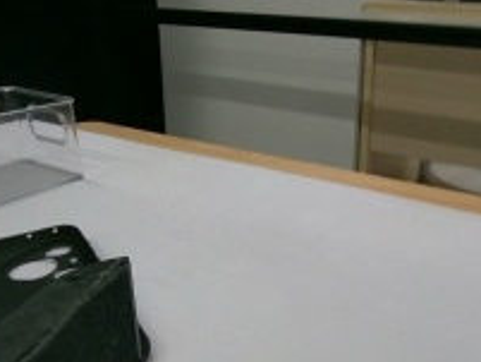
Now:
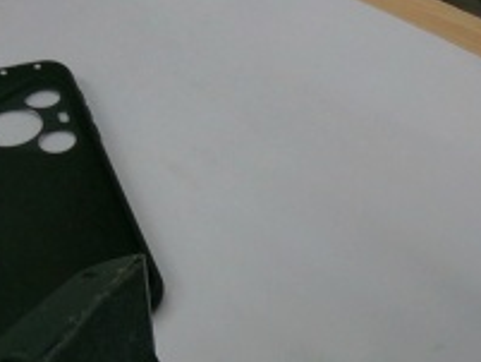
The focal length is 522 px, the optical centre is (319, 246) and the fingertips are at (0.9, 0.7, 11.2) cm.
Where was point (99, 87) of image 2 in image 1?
[100, 242]
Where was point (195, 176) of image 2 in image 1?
[177, 284]
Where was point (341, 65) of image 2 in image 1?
[297, 213]
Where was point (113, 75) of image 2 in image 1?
[112, 233]
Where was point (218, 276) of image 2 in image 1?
[198, 339]
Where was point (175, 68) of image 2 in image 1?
[160, 225]
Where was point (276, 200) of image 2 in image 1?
[245, 292]
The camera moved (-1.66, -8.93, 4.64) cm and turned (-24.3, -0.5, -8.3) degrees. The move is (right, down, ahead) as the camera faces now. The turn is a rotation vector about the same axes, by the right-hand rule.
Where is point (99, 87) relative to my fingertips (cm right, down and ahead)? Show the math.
Match in image 1: (100, 242)
Lens distortion: small
Without the rotation = (100, 242) rotated by (24.3, 0.5, 8.3) degrees = (101, -30)
Parallax in y = -30 - 87 = -117 px
Pixels from centre = -30 - 246 = -276 px
Depth = (focal length · move down - pixels from centre · move ahead) / parallax = (522 · (-8.93) - (-276) · 4.64) / (-117) = (-4661.46 - (-1280.64)) / (-117) = -3380.82 / (-117) = 28.9 cm
Right of the camera = (x - centre x) · depth / focal length = (99 - 319) · 28.9 / 522 = -12.2 cm
Down from the camera = (y - centre y) · depth / focal length = (87 - 246) · 28.9 / 522 = -8.8 cm
Offset = (right, down, depth) - fingertips = (-12.2, -8.8, 28.9) - (0.9, 0.7, 11.2) = (-13.1, -9.5, 17.7) cm
Would the fingertips close on that exact spot? no
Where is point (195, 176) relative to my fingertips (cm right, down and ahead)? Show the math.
Match in image 1: (177, 284)
Lens distortion: small
Without the rotation = (177, 284) rotated by (24.3, 0.5, 8.3) degrees = (185, 33)
Parallax in y = 33 - 176 = -143 px
Pixels from centre = 33 - 246 = -213 px
Depth = (focal length · move down - pixels from centre · move ahead) / parallax = (522 · (-8.93) - (-213) · 4.64) / (-143) = (-4661.46 - (-988.32)) / (-143) = -3673.14 / (-143) = 25.7 cm
Right of the camera = (x - centre x) · depth / focal length = (195 - 319) · 25.7 / 522 = -6.1 cm
Down from the camera = (y - centre y) · depth / focal length = (176 - 246) · 25.7 / 522 = -3.4 cm
Offset = (right, down, depth) - fingertips = (-6.1, -3.4, 25.7) - (0.9, 0.7, 11.2) = (-7.0, -4.1, 14.5) cm
Would the fingertips close on that exact spot? no
